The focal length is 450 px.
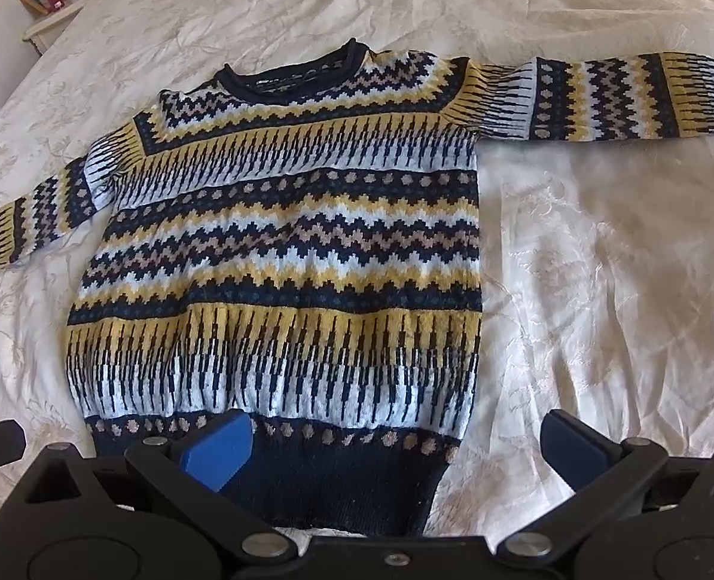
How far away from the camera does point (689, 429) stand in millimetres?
235

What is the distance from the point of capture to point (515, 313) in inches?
11.84

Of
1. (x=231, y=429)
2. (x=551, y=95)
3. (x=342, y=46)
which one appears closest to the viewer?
(x=231, y=429)

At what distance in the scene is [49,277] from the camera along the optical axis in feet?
1.345

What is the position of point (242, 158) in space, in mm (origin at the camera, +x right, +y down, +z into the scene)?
(-118, -133, 431)

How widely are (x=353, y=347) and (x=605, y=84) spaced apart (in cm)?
35.5

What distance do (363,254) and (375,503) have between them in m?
0.187

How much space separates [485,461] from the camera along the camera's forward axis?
28.2 cm

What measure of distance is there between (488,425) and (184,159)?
1.316 feet

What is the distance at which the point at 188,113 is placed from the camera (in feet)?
1.598

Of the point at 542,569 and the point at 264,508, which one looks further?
the point at 264,508

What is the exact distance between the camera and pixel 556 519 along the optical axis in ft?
0.189

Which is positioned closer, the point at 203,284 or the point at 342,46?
the point at 203,284

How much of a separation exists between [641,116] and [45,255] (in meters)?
0.648

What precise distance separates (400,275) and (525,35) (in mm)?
363

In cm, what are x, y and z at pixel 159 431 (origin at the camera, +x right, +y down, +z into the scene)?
(-16.0, 11.0, 31.9)

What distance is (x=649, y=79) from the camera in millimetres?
336

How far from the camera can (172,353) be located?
1.066ft

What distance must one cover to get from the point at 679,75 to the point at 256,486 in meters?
0.528

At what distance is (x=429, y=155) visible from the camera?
1.268 ft

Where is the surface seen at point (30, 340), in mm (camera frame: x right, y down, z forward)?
(-340, 46, 369)

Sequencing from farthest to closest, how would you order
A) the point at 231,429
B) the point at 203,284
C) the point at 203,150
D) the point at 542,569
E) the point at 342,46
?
the point at 342,46 → the point at 203,150 → the point at 203,284 → the point at 231,429 → the point at 542,569

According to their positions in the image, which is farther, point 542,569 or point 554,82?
point 554,82
